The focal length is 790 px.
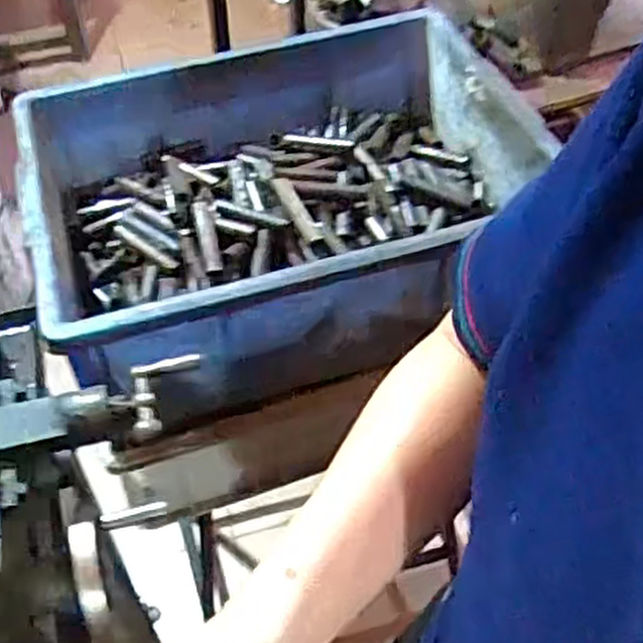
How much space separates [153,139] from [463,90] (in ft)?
1.154

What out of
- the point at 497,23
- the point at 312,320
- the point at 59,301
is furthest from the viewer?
the point at 497,23

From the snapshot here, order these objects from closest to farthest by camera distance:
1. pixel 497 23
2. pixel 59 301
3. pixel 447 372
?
pixel 447 372
pixel 59 301
pixel 497 23

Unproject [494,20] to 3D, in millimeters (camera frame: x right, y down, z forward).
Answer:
(252, -450, 1197)

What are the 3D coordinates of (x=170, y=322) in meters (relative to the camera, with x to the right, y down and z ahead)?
(-0.121, 0.000, 0.619)

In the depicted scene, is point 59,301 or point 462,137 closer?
point 59,301

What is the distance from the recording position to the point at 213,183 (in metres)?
0.819

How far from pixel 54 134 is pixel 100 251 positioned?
0.167 meters

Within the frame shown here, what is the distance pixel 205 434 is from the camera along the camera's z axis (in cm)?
76.9

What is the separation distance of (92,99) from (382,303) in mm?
400

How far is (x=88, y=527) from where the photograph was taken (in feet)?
1.812

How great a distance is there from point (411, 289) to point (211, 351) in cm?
18.6

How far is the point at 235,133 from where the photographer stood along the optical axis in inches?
36.71

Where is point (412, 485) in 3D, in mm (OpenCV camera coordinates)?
(42, 78, 386)

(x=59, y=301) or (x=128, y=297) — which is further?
(x=128, y=297)

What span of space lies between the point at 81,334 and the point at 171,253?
171 millimetres

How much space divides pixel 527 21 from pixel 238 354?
813mm

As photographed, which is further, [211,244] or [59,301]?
[211,244]

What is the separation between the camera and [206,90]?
2.868 ft

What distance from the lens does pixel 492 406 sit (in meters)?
0.319

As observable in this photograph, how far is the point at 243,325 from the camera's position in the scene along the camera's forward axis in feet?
2.197

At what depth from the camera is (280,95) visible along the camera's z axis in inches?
35.86

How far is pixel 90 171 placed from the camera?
0.913m
